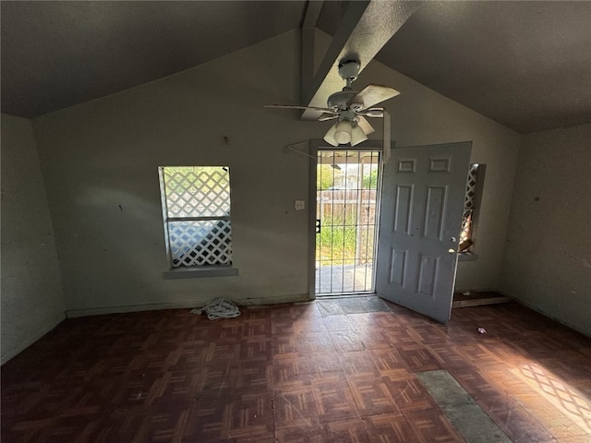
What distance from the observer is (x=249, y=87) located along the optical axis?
2705 millimetres

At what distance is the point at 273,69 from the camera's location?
2707 mm

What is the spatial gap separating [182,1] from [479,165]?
363cm

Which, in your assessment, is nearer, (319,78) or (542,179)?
(319,78)

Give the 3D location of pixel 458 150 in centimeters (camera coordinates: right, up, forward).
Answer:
(162, 70, 246)

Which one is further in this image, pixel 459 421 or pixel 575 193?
pixel 575 193

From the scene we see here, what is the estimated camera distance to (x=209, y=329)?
8.65ft

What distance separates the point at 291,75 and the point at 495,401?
340 cm

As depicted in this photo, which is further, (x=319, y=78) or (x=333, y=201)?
(x=333, y=201)

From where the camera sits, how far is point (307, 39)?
2.62 meters

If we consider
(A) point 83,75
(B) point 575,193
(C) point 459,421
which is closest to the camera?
(C) point 459,421

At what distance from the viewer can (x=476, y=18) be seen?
178cm

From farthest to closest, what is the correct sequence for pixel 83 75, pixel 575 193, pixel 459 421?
1. pixel 575 193
2. pixel 83 75
3. pixel 459 421

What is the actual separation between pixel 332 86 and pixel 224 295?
2.58m

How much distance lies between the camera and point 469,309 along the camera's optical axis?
303 cm

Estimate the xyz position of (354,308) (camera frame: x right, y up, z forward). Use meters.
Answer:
(0.72, -1.07, 3.02)

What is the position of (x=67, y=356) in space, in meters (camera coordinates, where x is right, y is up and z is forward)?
(-2.05, -1.22, 2.23)

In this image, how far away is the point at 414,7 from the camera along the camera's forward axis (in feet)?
3.86

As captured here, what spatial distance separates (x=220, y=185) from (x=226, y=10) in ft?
5.27

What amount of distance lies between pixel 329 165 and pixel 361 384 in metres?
2.59

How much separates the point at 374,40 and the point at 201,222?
2.48 metres

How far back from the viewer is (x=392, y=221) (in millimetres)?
3047

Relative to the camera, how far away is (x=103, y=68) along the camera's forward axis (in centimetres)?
205
